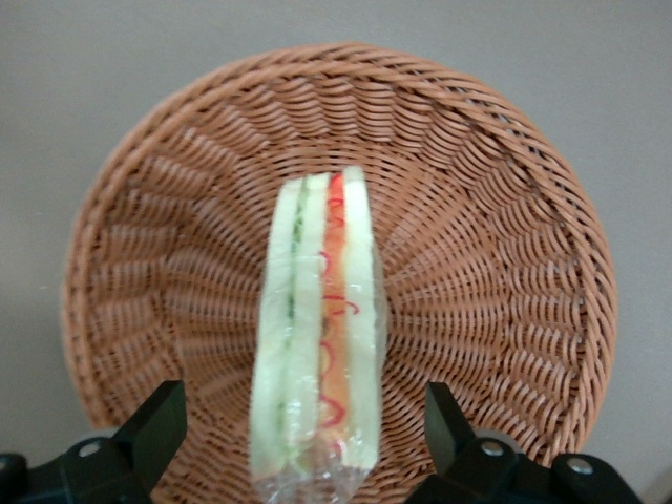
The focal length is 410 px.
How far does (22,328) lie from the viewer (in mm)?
279

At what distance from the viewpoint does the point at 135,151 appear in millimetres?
203

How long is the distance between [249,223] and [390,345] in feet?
0.378

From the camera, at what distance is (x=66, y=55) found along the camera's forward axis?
25.1cm

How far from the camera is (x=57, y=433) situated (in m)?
0.289

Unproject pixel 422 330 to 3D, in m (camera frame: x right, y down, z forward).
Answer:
(0.052, 0.045, 0.251)

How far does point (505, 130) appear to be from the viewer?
19.2cm

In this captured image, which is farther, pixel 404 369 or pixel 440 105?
pixel 404 369

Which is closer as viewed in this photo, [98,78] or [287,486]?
[287,486]

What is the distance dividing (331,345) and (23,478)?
97mm

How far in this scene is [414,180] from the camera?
242 mm

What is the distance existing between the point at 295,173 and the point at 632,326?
236 millimetres

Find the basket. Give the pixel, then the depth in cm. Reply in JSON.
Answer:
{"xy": [495, 284], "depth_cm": 24.5}

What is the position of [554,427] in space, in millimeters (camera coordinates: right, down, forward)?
(117, 92, 218)

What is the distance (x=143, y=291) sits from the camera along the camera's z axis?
249 millimetres

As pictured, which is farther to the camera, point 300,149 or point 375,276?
point 300,149

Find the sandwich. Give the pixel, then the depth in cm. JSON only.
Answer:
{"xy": [314, 335], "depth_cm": 16.0}

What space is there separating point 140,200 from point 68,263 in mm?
49

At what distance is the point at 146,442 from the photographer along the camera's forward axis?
118 mm
